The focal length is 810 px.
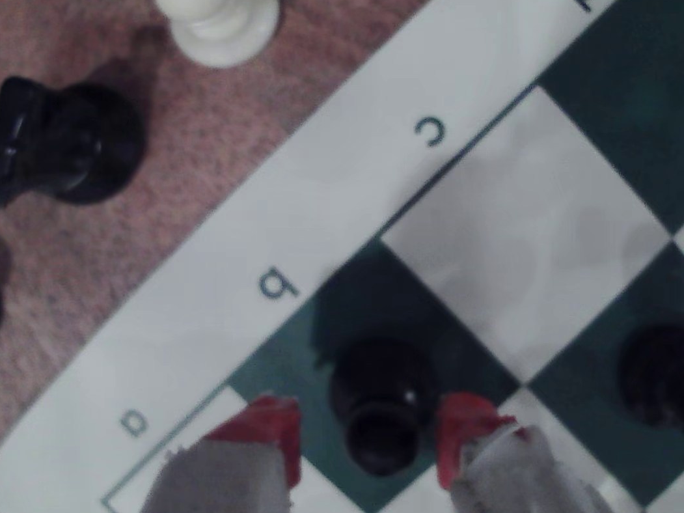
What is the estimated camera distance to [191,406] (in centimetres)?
14.3

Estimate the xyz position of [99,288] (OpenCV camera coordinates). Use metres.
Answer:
(-0.045, 0.006, 0.143)

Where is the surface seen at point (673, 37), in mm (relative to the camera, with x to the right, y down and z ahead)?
(60, -40, 131)

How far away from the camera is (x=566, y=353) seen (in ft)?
0.45

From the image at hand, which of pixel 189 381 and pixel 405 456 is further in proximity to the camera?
pixel 189 381

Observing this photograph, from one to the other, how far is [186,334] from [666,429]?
9.1 centimetres

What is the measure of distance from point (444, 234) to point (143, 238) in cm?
5.4

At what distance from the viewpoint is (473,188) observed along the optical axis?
136 millimetres

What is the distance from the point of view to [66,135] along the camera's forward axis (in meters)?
0.12

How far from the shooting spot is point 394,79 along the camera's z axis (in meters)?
0.14

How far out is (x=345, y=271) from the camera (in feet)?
0.46

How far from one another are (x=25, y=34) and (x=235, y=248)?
6.0 cm

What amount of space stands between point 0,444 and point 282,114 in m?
0.09

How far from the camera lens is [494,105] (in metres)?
0.14

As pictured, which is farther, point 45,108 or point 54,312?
point 54,312

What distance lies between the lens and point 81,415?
5.70 inches

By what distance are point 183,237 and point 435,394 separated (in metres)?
0.05

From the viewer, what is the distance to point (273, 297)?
5.53 inches

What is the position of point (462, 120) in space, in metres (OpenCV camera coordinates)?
(0.021, -0.023, 0.135)

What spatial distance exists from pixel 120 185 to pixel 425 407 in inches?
2.61
